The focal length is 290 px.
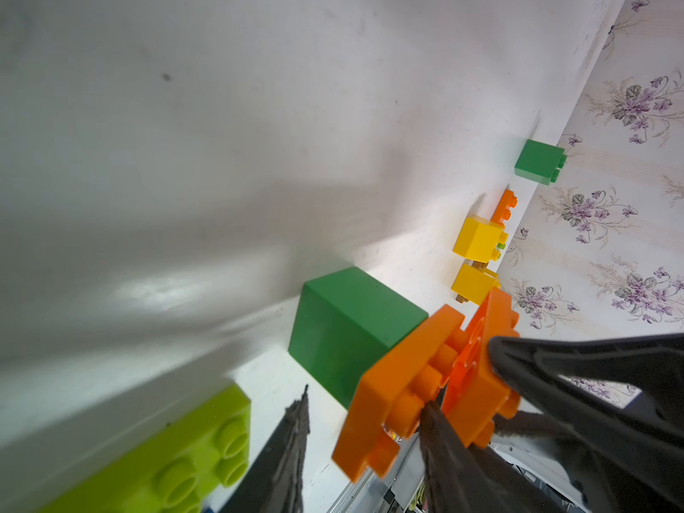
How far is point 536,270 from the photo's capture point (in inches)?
27.72

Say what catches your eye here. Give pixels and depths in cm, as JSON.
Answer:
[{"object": "lime oblong brick", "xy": [171, 462], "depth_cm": 8.1}, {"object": "green cube", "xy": [349, 328], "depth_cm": 9.6}, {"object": "orange lego plate", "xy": [385, 390], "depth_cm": 7.3}]

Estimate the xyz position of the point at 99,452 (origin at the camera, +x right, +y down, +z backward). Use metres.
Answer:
(-0.058, 0.044, -0.074)

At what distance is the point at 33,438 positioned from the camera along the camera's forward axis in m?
0.06

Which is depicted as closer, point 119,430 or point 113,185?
point 113,185

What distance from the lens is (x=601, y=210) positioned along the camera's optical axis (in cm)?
59.9

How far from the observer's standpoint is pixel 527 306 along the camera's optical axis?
0.73m

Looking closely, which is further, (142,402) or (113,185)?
(142,402)

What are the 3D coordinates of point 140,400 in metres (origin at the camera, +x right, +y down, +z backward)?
(-0.050, 0.034, -0.077)

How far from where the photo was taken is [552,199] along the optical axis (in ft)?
2.14

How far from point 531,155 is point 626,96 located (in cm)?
48.3

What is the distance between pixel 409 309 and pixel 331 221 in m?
0.04

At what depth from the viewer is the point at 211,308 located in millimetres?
80

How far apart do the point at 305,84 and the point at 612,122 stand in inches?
31.28

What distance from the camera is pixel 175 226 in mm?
63

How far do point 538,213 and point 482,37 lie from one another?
69.6 centimetres

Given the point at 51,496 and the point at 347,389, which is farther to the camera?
the point at 347,389

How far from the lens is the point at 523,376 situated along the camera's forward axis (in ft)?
0.31
